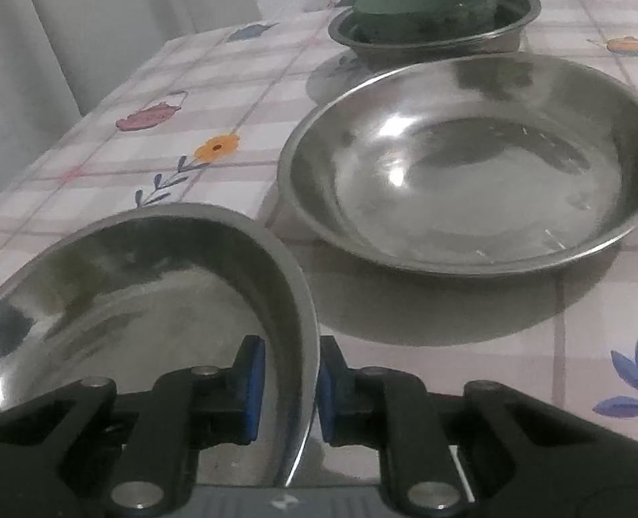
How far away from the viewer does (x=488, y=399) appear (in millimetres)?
84

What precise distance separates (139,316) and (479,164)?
0.617 ft

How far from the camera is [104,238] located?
0.651 feet

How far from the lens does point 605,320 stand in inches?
6.72

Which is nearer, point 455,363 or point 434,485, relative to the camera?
point 434,485

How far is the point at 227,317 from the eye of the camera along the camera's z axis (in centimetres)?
18.3

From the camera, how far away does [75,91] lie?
1318mm

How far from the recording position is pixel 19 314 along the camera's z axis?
0.626ft

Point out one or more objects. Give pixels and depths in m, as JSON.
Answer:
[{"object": "smaller steel bowl", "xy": [438, 50], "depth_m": 0.297}]

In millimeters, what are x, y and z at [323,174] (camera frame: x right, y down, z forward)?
(2, -45, 263)

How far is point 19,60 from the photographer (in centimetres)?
112.2

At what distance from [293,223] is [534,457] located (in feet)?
0.692

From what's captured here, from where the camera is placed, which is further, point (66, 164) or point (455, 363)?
point (66, 164)

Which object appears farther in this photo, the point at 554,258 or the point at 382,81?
the point at 382,81

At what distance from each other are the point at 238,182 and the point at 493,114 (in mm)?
165

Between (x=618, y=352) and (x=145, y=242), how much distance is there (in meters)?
0.190

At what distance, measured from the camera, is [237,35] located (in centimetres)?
58.4

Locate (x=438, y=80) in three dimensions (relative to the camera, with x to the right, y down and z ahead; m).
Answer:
(0.077, -0.112, 0.299)
